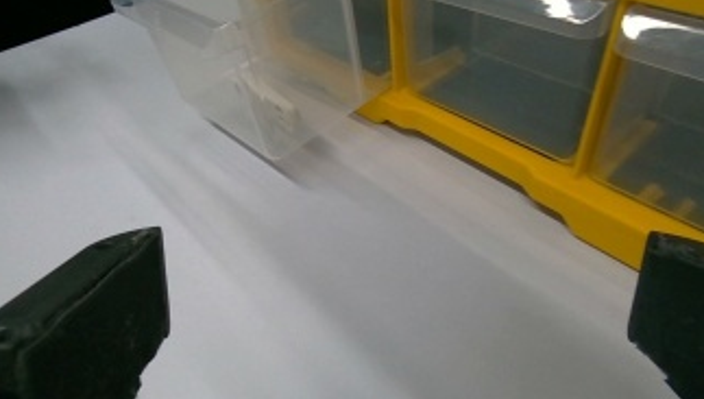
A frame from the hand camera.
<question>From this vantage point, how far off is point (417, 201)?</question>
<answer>about 10.2 inches</answer>
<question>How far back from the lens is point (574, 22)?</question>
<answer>about 7.0 inches</answer>
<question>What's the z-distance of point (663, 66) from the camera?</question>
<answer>about 6.4 inches</answer>
